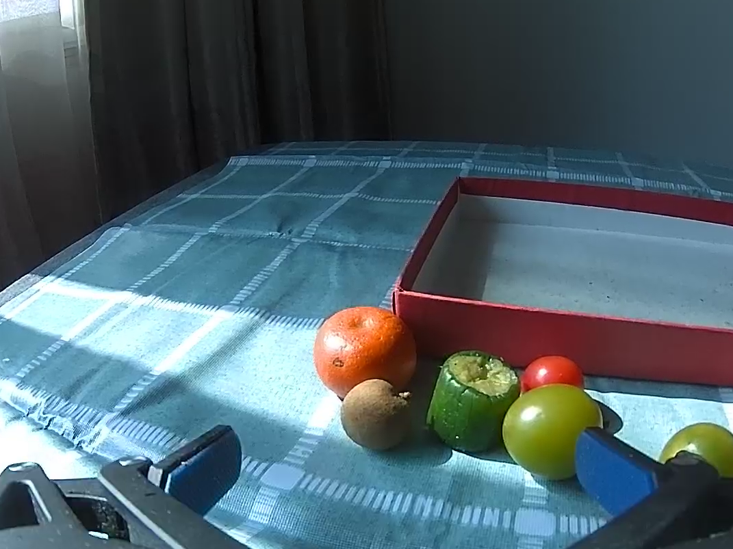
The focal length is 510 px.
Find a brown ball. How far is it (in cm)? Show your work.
Position in the image: (374, 413)
Edges: (375, 379), (375, 449)
Size in the image = 449 - 379 = 70 px
Real size ≈ 2.7 cm
Distance = focal length * real size / size in the image = 510 * 2.7 / 70 = 19.7 cm
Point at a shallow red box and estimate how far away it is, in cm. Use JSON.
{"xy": [633, 284], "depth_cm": 29.9}
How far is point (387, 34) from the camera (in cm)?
124.4
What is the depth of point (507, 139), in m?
1.253
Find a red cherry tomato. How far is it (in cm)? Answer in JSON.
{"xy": [545, 370], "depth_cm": 19.7}
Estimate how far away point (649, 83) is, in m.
1.012
